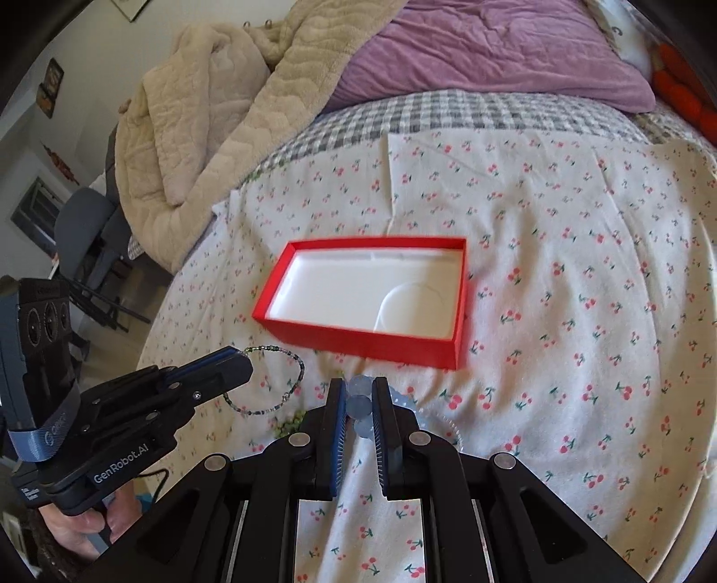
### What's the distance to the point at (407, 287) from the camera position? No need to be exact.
22 centimetres

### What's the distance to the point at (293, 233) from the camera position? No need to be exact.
35 centimetres

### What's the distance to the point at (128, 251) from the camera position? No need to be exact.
86 centimetres

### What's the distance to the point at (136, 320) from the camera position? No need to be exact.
127 centimetres

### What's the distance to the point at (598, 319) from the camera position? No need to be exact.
17 centimetres

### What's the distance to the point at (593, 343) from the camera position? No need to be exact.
17 centimetres

